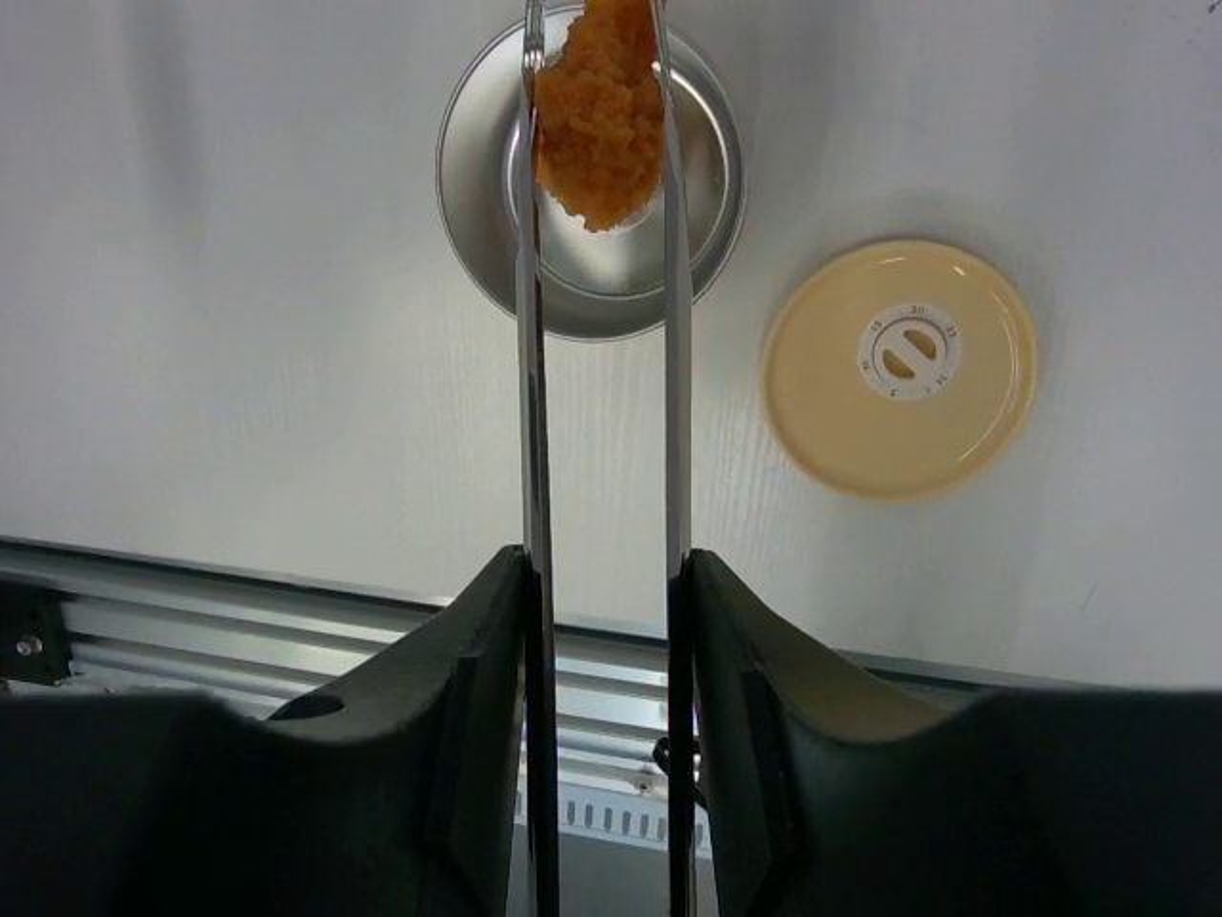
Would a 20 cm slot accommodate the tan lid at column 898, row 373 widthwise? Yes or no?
yes
